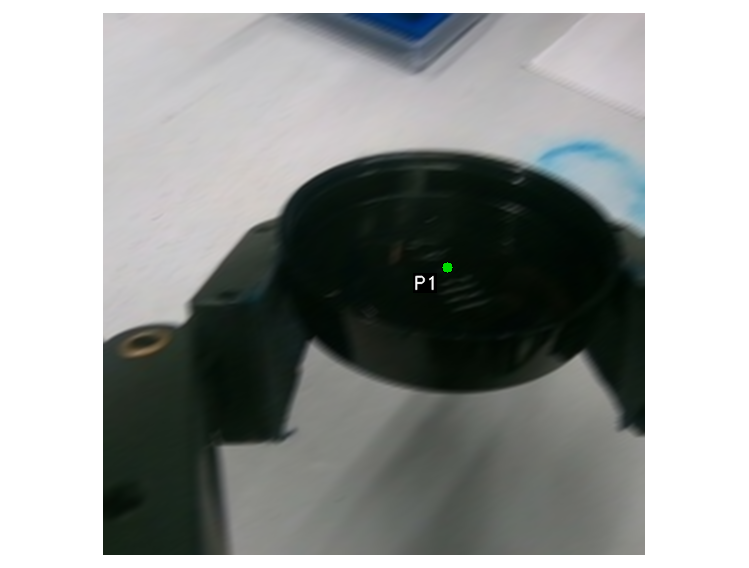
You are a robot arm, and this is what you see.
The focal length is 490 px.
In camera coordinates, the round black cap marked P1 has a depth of 3.9 inches.
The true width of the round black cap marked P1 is 2.3 inches.
